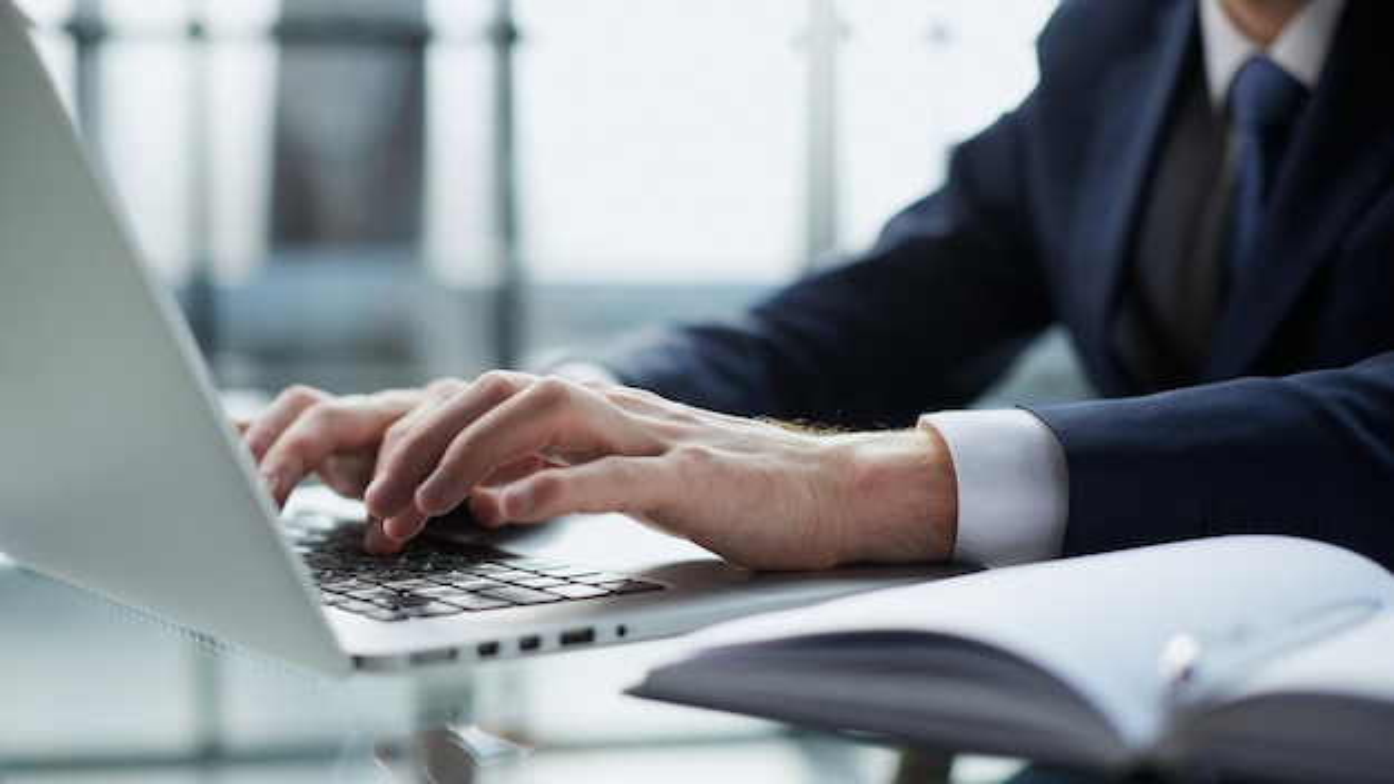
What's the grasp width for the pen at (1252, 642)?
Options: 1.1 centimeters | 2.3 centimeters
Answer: 1.1 centimeters
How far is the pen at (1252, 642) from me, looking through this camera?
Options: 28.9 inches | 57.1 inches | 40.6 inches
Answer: 28.9 inches
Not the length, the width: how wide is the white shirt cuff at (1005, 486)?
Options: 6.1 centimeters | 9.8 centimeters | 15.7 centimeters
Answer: 6.1 centimeters
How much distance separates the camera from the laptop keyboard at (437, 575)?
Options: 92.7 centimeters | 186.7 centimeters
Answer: 92.7 centimeters
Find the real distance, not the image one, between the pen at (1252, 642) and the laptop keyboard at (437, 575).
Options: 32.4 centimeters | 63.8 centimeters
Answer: 32.4 centimeters
